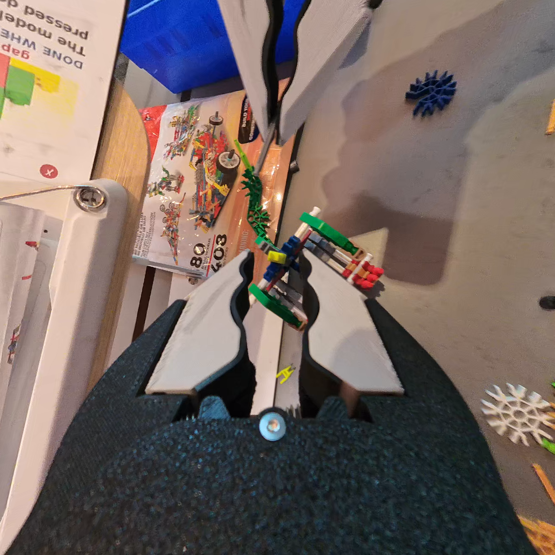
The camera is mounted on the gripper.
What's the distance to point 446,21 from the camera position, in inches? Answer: 8.3 in
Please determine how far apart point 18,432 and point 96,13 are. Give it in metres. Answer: 0.198 m
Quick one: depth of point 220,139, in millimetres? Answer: 297 mm
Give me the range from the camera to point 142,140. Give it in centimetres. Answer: 12.6 cm
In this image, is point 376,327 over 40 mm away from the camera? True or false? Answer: True
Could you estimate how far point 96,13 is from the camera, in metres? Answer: 0.113 m
